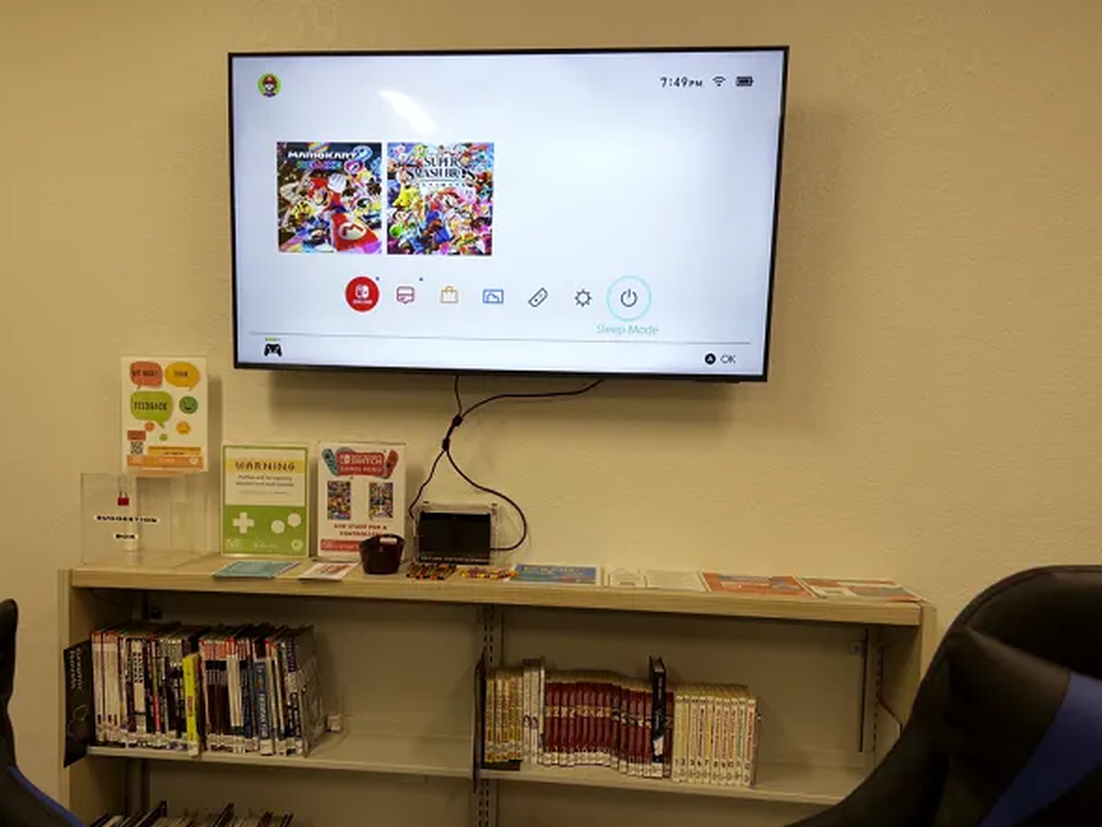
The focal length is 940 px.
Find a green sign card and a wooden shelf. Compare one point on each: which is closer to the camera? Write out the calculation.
Green sign card: pixel (266, 500), depth: about 219.6 cm
Wooden shelf: pixel (491, 594), depth: about 198.2 cm
Compare the depths: 198.2 < 219.6
Closer to the camera: wooden shelf
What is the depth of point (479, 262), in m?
2.12
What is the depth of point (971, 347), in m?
2.12
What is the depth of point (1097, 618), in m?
1.36
